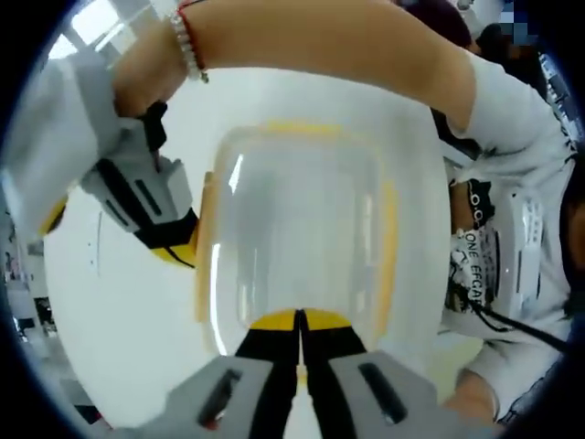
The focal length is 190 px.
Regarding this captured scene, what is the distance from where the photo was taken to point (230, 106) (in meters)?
0.227

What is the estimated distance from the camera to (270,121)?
0.222m

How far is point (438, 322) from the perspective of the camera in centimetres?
18.5

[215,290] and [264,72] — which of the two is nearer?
[215,290]

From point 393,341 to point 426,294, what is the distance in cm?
7.4

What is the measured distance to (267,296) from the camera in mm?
195

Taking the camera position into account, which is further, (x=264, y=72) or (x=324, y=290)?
(x=264, y=72)

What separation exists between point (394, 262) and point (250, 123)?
24.5 cm

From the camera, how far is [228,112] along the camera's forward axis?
22.6 cm

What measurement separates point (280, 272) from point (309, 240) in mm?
46

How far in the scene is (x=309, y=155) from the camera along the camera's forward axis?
0.705 ft

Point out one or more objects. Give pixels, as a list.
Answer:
- yellow latch (203, 265)
- clear storage box (301, 210)
- white printed shirt (473, 260)

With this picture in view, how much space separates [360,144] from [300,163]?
8.0 cm

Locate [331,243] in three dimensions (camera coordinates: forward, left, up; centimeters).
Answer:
(20.2, -3.8, -2.7)

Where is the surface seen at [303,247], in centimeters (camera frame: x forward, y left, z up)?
(20.2, -0.7, -3.0)

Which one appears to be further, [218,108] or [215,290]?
[218,108]

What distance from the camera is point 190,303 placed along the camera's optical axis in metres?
0.195

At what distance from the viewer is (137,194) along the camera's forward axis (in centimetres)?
8.5
